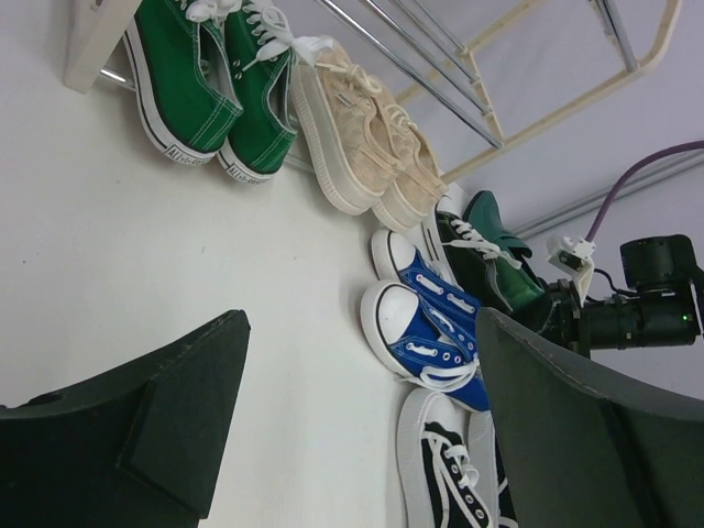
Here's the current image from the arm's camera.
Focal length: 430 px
Which of the two, pixel (278,19) or pixel (347,274), is further from the camera?
Pixel (347,274)

Which of the two, pixel (119,167) or pixel (46,209), is further from the camera?
Pixel (119,167)

Which of the two, pixel (64,377) or pixel (367,448), is further from the camera?
Pixel (367,448)

How distant is pixel (119,167) from pixel (347,274)?
26.9cm

